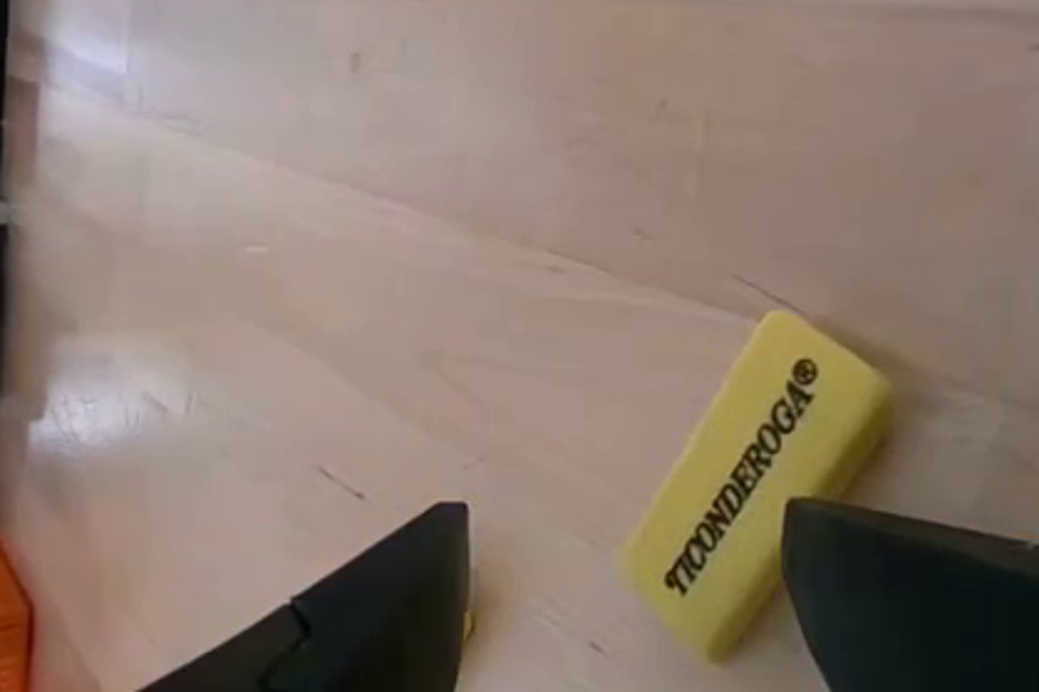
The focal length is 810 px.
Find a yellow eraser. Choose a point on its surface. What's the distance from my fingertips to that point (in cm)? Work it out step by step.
Where the fingertips would meet: pixel (637, 537), depth ≈ 10.9 cm
Yellow eraser: pixel (755, 482), depth ≈ 11.8 cm
Forward = object depth - fingertip depth = 11.8 - 10.9 = 0.9 cm
Right of the fingertips ≈ 1.8 cm
Down from the fingertips ≈ -0.6 cm
Total distance = √(forward² + right² + down²) = √(0.9² + 1.8² + (-0.6)²) = 2.1 cm
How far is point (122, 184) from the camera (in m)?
0.303
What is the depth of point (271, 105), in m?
0.226
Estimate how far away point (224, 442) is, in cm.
25.4
